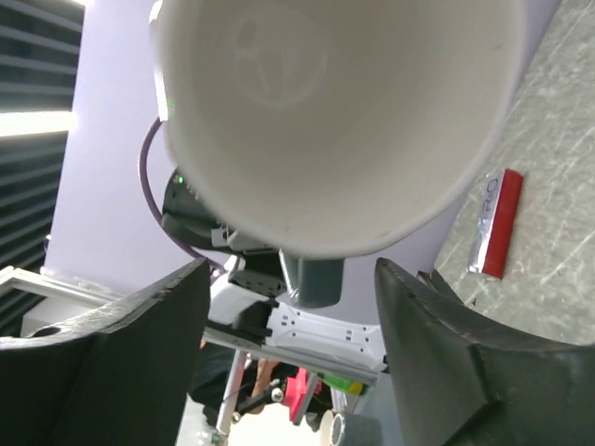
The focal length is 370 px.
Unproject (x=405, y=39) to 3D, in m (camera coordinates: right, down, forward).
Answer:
(0.033, -0.056, 0.112)

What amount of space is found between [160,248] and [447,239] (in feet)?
2.21

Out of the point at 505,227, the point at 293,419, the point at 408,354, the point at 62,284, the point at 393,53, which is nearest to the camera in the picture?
the point at 408,354

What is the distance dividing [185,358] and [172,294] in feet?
0.08

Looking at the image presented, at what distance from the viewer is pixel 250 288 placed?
0.39 m

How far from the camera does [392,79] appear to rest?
0.12 m

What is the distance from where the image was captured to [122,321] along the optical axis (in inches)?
3.29

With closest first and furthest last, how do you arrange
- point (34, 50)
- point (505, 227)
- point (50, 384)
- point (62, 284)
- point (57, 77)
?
point (50, 384), point (505, 227), point (62, 284), point (34, 50), point (57, 77)

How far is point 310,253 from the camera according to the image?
101mm

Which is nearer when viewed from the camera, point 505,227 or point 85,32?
point 505,227

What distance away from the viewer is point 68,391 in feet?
0.20

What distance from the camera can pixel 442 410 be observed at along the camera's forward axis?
0.07 meters

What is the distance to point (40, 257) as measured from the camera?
3.24m

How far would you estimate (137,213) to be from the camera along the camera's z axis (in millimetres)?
884

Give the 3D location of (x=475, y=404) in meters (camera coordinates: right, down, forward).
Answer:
(0.029, 0.029, 0.059)

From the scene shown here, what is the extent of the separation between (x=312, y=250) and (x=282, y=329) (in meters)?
0.51

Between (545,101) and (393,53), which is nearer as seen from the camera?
(393,53)

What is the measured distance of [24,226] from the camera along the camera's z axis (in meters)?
2.90

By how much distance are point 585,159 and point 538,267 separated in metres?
0.17

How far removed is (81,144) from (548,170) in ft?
3.09

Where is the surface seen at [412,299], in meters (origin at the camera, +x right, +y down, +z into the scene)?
(0.030, 0.020, 0.096)

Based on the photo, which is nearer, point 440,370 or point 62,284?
point 440,370

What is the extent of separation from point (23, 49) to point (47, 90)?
1.021 ft
